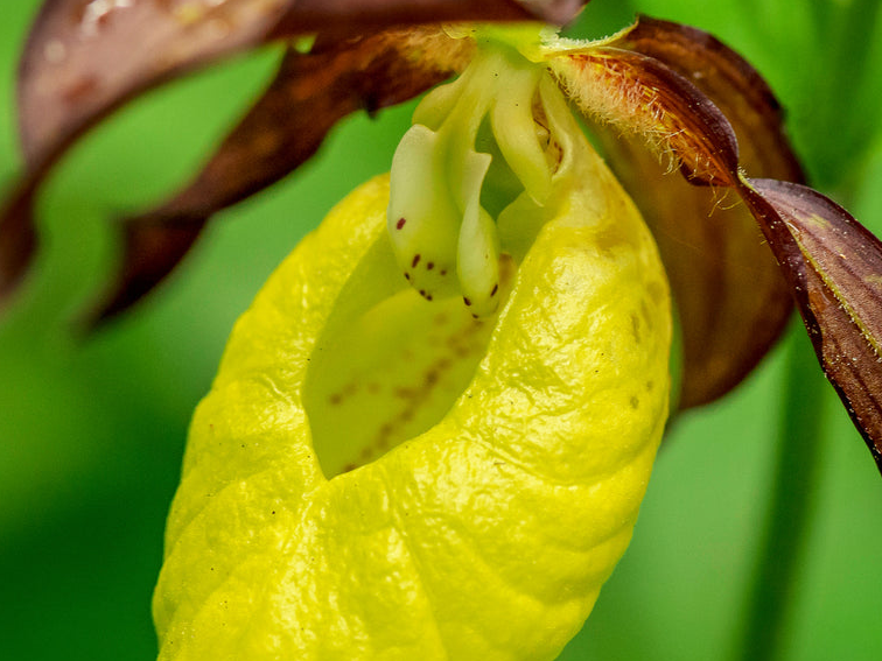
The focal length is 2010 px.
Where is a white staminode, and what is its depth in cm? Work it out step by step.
Position in the image: (462, 170)
Endpoints: (424, 293), (518, 55)
Size in pixels = sqrt((518 - 424)^2 + (293 - 55)^2) = 256 px
Real size: about 1.4 cm
Depth = focal length * real size / size in pixels = 2010 * 1.4 / 256 = 11.0 cm
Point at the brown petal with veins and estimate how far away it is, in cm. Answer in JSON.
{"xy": [210, 8], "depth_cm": 8.4}
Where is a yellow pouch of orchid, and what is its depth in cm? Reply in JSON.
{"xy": [406, 491], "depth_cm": 9.7}
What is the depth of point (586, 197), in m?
0.106
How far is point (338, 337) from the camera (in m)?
0.109
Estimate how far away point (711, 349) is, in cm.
12.1
